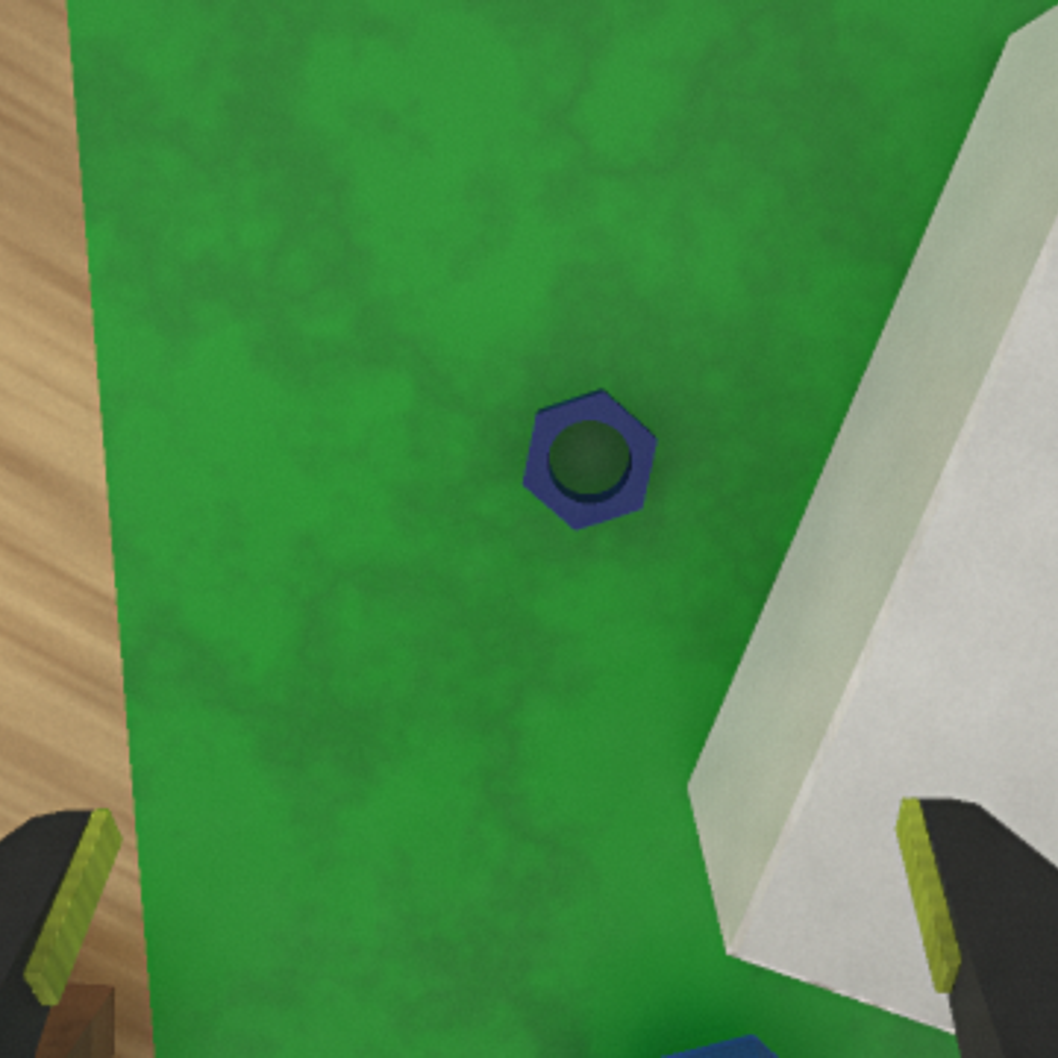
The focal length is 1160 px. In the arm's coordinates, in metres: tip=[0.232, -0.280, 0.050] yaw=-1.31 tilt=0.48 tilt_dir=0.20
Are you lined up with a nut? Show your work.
Nut: at (609, 498)
Where the gripper would land: (532, 631)
Error right in the image ≈ 0.011 m
Error up in the image ≈ 0.020 m
Image right, in the arm's axes = (cos(yaw), sin(yaw)) = (cos(-1.31), sin(-1.31)) = (0.258, -0.966)
Image up, in the arm's axes = (-sin(yaw), cos(yaw)) = (0.966, 0.258)
Move = error right × image right + error up × image up = 0.011 × (0.258, -0.966) + 0.020 × (0.966, 0.258) = (0.022, -0.005) m
Target = tip + move = (0.232, -0.280) + (0.022, -0.005) = (0.254, -0.285) m
Distance to move = √(0.022² + (-0.005)²) = 0.023 m
Lined up (within 0.02 m)? 0.023 ≥ 0.02, so no
